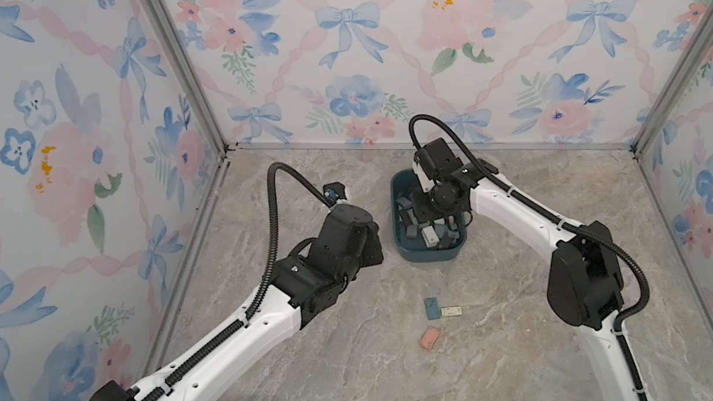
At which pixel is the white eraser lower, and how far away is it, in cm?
(429, 237), 101.7 cm
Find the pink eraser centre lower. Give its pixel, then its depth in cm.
(429, 339), 88.1 cm
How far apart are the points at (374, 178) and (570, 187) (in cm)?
51.4
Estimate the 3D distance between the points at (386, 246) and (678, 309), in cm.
64.2
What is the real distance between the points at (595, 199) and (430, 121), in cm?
57.4
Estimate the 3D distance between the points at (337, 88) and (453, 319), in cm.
63.1
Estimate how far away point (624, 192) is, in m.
1.129
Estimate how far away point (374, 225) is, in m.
0.611
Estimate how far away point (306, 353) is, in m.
0.869
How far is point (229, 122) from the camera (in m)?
1.194
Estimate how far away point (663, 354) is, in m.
0.872
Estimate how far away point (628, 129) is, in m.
1.230
